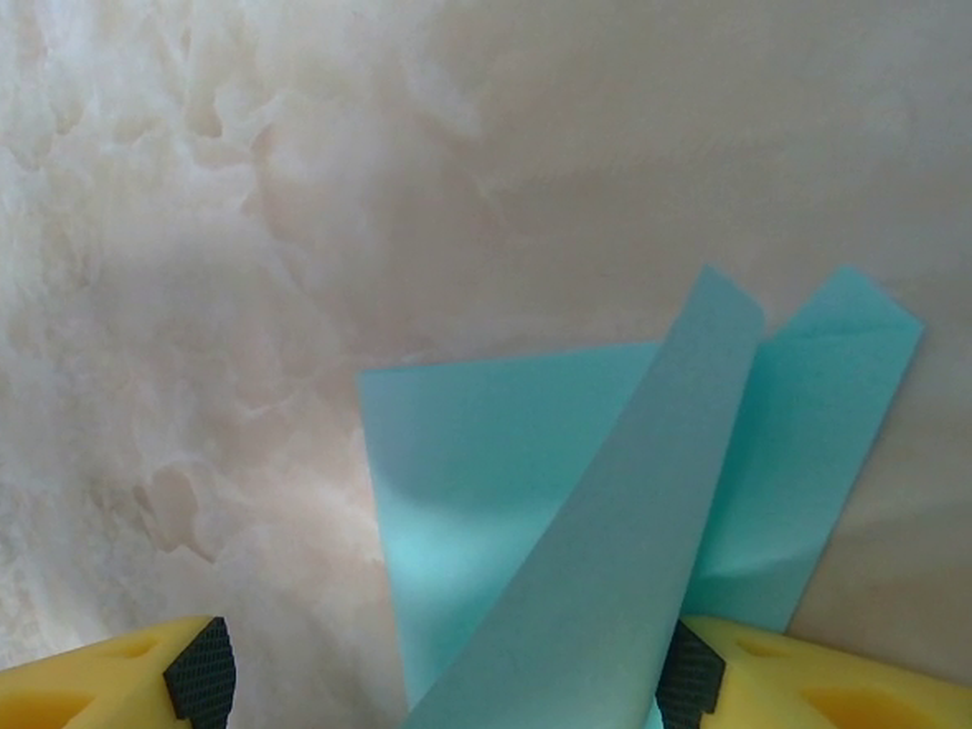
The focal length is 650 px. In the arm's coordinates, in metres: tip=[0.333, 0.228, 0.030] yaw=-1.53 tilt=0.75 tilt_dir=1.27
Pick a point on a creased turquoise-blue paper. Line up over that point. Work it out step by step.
Creased turquoise-blue paper: pixel (479, 446)
Spot straight below the gripper: (448, 648)
Gap right in the picture ~ -0.010 m (as if seen from straight overhead; perspective puts the point's pixel right of the landing spot)
Gap up in the picture ~ 0.023 m
Picture right, in the arm's axes = (cos(yaw), sin(yaw)) = (cos(-1.53), sin(-1.53)) = (0.041, -0.999)
Picture up, in the arm's axes = (-sin(yaw), cos(yaw)) = (0.999, 0.041)
Move = gap right * picture right + gap up * picture up = -0.010 * (0.041, -0.999) + 0.023 * (0.999, 0.041) = (0.023, 0.011) m
Target = tip + move = (0.333, 0.228) + (0.023, 0.011) = (0.356, 0.239) m
Length of the move = sqrt(0.023**2 + 0.011**2) = 0.025 m
Lined up before moving (within 0.02 m)? 0.025 >= 0.02, so no
